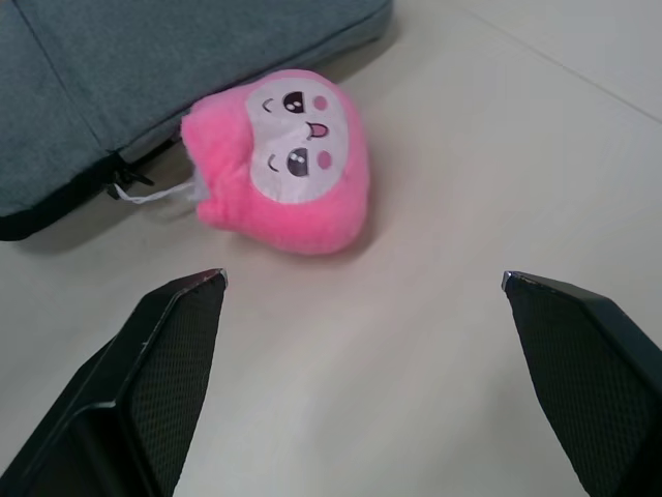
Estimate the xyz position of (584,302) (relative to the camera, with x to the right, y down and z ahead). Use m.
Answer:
(0.048, 0.011, 0.075)

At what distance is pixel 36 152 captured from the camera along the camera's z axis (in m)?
0.17

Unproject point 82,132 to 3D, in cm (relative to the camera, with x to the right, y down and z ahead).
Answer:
(-10.8, -5.0, 17.6)

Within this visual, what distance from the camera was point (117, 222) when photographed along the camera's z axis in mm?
189

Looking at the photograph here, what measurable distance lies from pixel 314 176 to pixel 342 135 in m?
0.02

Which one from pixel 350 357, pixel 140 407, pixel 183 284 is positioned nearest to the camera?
pixel 140 407

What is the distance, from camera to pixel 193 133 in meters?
0.17

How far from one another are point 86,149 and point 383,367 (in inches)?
6.13

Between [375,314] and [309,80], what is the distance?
4.22 inches

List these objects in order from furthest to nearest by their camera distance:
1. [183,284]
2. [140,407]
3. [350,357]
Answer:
1. [350,357]
2. [183,284]
3. [140,407]

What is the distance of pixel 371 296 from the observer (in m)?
0.17

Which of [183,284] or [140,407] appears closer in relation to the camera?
[140,407]

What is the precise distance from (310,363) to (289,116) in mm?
103

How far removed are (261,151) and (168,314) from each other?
0.361ft

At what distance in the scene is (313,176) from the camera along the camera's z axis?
165 millimetres

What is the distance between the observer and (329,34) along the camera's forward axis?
0.22 meters

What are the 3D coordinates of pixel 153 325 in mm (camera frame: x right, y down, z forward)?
(-29, 13, 67)

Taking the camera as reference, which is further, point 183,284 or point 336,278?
point 336,278

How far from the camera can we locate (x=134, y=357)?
6.2cm

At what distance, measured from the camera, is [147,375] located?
62 millimetres

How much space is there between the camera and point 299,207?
0.538ft

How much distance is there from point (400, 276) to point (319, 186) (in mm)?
52
